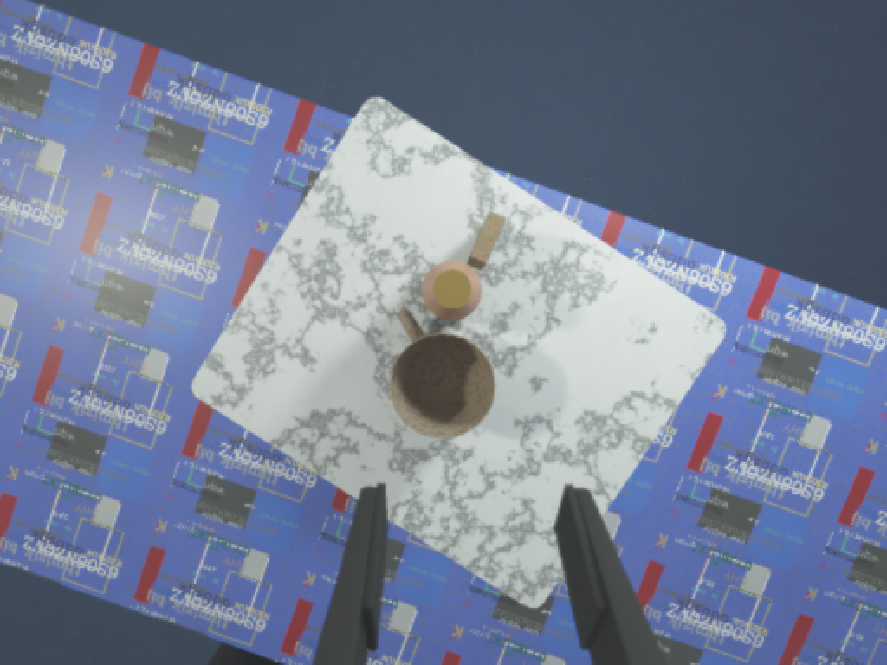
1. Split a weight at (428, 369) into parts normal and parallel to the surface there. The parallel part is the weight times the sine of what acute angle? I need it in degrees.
0
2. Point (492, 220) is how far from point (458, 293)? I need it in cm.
7.7
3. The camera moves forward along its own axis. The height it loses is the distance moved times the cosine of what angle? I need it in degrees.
3
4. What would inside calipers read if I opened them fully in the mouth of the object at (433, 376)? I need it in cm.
8.8
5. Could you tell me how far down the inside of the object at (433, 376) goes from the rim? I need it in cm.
6.9
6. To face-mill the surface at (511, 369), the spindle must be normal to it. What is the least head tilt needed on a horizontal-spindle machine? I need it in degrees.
90
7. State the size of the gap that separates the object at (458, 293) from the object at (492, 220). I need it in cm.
0.7
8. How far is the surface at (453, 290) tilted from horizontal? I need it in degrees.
0
